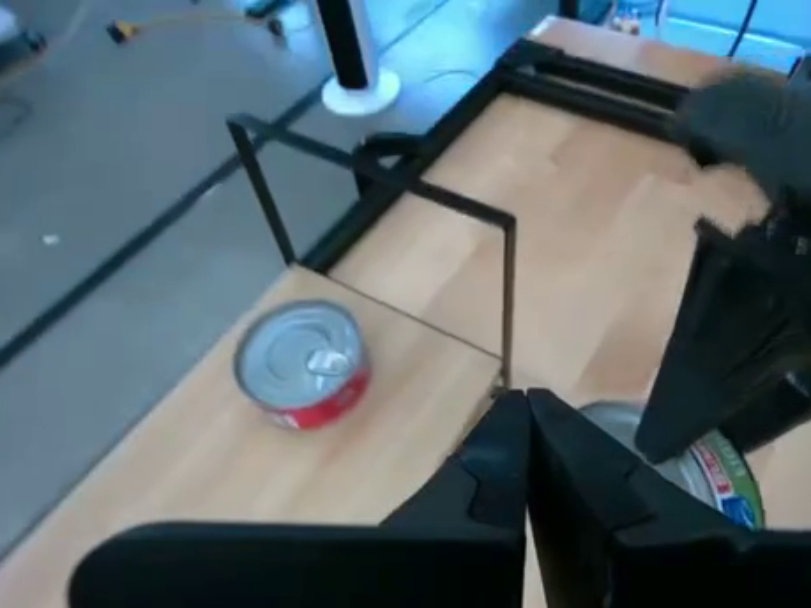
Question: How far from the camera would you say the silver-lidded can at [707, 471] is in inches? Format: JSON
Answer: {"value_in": 7.4}

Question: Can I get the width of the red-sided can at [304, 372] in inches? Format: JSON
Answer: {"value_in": 3.2}

